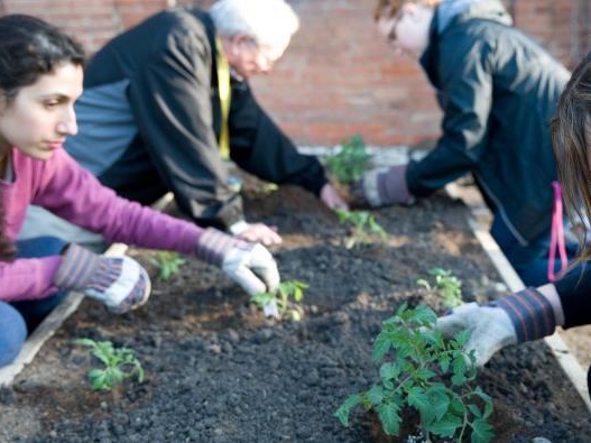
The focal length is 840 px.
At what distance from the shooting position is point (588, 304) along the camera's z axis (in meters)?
2.35

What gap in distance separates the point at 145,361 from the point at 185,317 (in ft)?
1.20

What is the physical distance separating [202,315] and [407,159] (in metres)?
3.32

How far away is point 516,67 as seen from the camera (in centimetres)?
386

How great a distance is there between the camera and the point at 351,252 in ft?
12.0

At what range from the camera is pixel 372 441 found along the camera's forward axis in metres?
2.22

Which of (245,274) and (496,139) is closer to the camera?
(245,274)

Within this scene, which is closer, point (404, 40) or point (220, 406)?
point (220, 406)

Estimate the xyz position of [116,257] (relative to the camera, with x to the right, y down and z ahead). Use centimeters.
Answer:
(-63, 13, 297)

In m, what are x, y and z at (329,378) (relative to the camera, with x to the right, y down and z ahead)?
(0.10, 0.48, 2.58)

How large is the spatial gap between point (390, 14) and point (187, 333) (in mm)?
1927

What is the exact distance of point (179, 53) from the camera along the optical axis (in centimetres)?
359

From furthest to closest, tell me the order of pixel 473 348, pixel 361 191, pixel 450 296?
pixel 361 191 > pixel 450 296 > pixel 473 348

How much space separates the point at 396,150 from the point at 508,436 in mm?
4487

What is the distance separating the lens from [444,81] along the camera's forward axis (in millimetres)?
3958

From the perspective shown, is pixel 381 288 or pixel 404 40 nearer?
pixel 381 288

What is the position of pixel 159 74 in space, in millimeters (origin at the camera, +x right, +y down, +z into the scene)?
(-576, -624, 3609)

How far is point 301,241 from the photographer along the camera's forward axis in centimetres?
389

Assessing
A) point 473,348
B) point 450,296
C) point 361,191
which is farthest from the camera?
point 361,191

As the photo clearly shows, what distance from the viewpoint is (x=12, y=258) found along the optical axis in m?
2.98

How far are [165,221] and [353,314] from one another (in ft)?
2.62

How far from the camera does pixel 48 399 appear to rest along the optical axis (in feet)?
8.54

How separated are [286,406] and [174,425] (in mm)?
323
